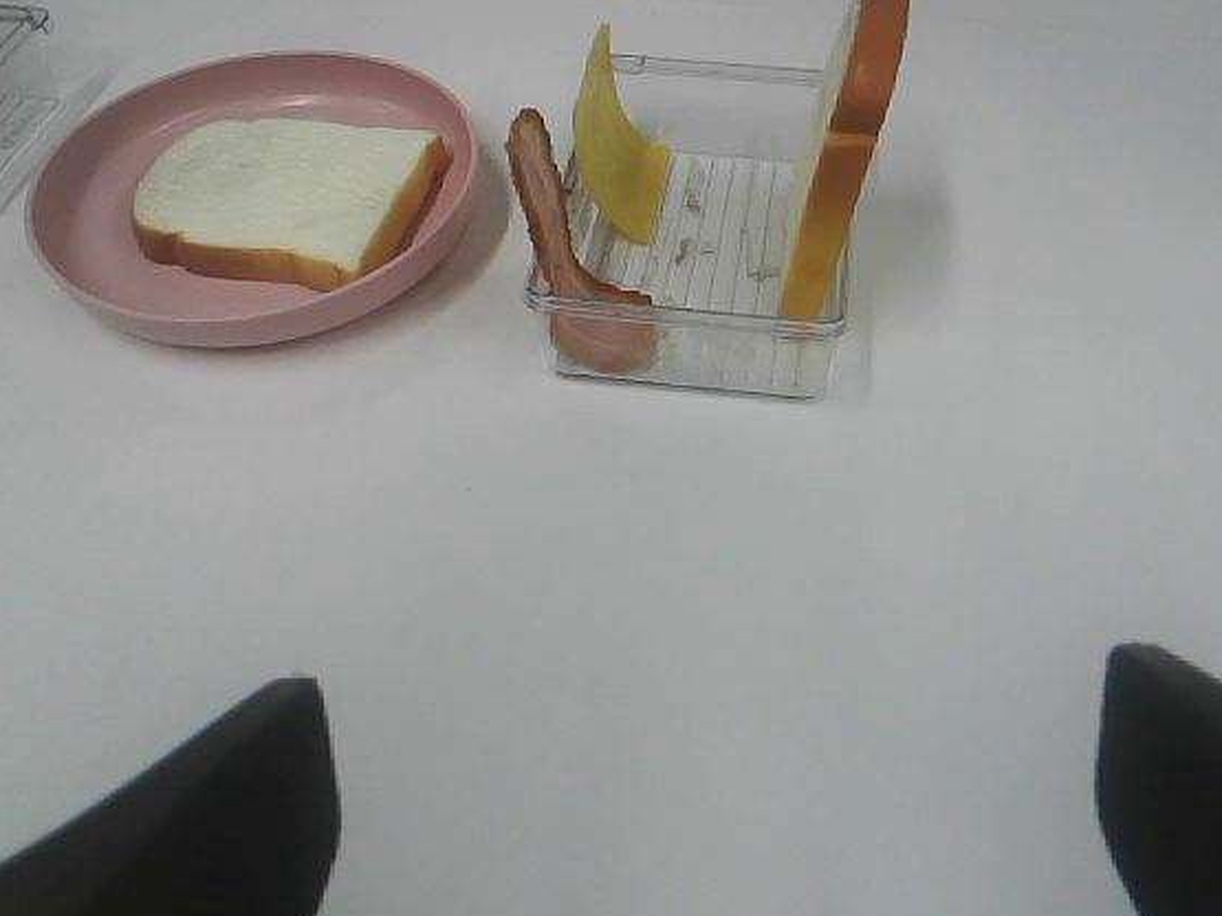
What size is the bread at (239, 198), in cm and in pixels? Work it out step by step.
Actual span ~ 13.0 cm
Edge pixels: (136, 189), (417, 214)
Span in the image = sqrt((417 - 136)**2 + (214 - 189)**2) = 282 px
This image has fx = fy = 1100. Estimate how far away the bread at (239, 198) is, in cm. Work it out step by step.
Distance = focal length * actual span / span in the image = 1100 * 13.0 / 282 = 50.7 cm
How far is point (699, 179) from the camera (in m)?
0.58
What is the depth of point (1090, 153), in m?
0.59
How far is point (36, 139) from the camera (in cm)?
58.8
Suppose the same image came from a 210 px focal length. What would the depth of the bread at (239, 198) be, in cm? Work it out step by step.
Distance = focal length * actual span / span in the image = 210 * 13.0 / 282 = 9.7 cm
